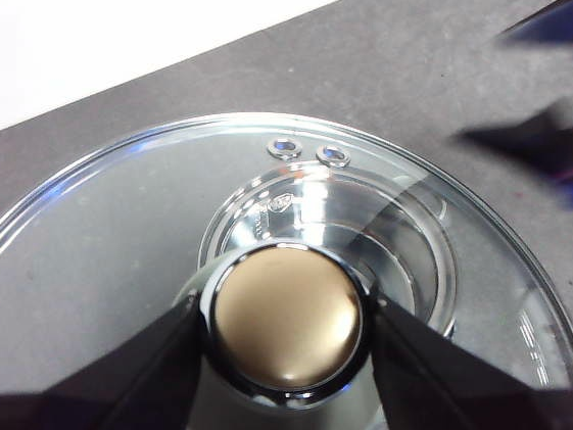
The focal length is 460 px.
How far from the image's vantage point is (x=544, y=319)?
18.4 cm

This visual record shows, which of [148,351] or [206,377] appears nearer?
[148,351]

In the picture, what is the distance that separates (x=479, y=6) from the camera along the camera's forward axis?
2.986 ft

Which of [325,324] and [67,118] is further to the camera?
[67,118]

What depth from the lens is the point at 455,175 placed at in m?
0.66

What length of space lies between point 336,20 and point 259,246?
0.87m

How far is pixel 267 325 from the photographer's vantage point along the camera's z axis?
0.360ft

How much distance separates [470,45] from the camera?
0.84 m

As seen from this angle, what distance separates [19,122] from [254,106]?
14.48 inches

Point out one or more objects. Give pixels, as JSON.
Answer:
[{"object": "glass lid", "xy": [104, 231]}]

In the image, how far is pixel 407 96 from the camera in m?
0.76

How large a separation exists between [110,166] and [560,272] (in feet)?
1.84

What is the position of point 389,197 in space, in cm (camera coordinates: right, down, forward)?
(4.8, -0.8, 21.7)

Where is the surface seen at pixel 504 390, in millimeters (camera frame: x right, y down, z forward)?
(36, 29, 79)

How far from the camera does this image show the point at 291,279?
0.383ft

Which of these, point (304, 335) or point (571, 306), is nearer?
point (304, 335)

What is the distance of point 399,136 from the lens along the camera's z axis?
0.71 meters

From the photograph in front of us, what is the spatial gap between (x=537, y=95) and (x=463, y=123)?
0.15m
